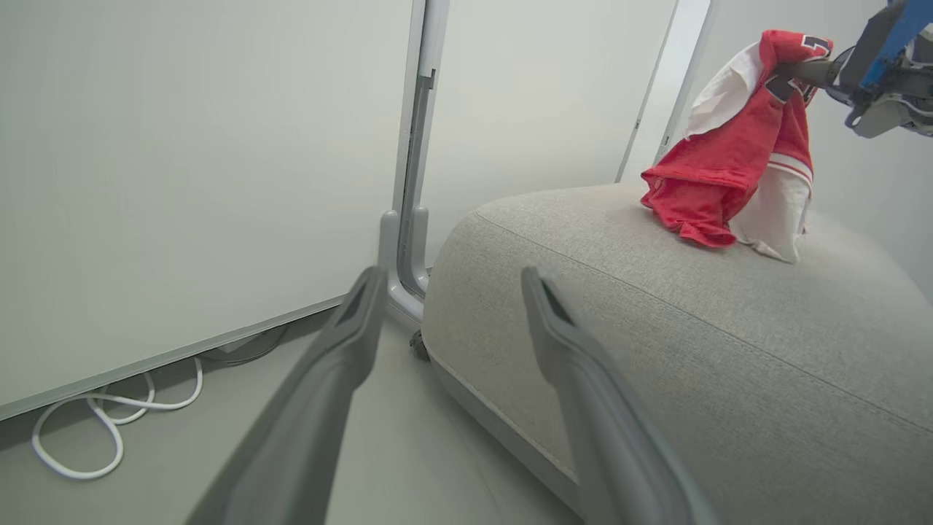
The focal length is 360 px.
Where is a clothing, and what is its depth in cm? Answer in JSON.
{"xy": [743, 146], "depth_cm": 36.4}
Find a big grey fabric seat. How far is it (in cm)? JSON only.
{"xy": [773, 352], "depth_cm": 26.1}
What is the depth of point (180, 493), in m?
0.392
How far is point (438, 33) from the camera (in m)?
0.591
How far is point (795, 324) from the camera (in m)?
0.274
